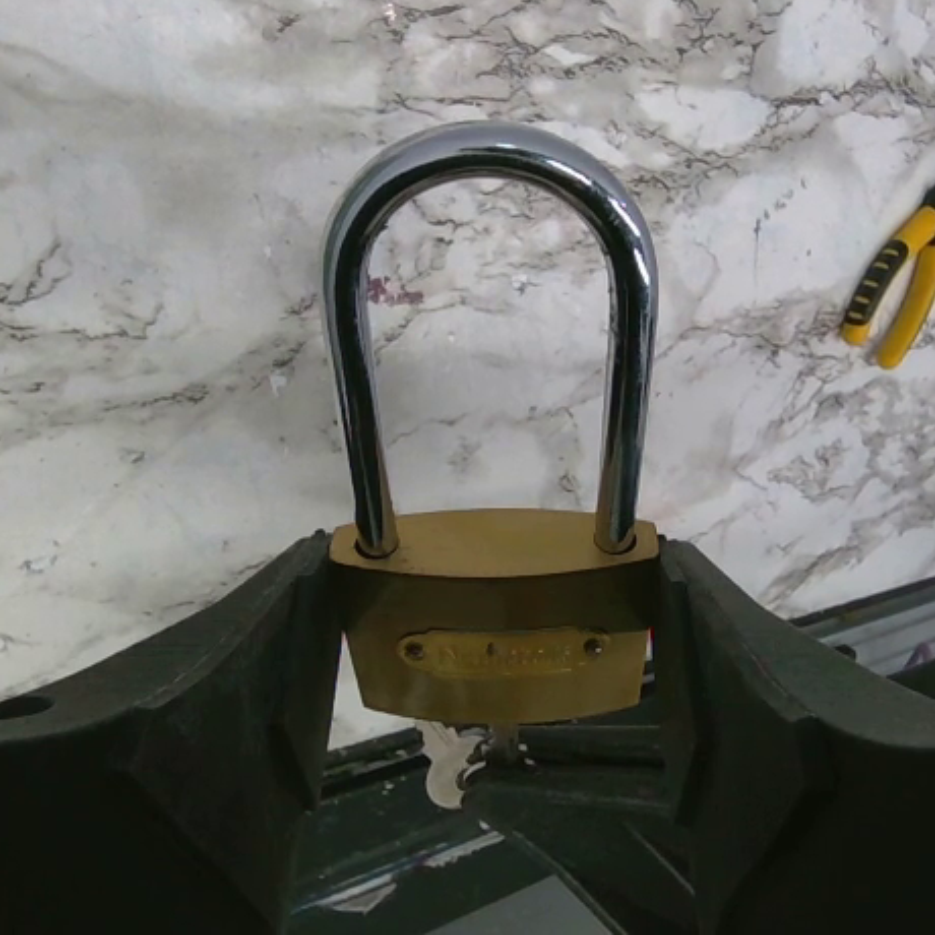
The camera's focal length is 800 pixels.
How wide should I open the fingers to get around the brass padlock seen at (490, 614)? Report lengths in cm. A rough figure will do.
5 centimetres.
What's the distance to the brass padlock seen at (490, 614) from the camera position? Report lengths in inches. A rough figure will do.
5 inches.
